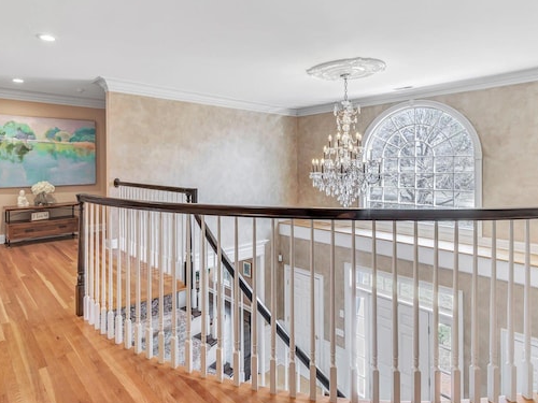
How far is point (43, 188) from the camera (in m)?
5.449
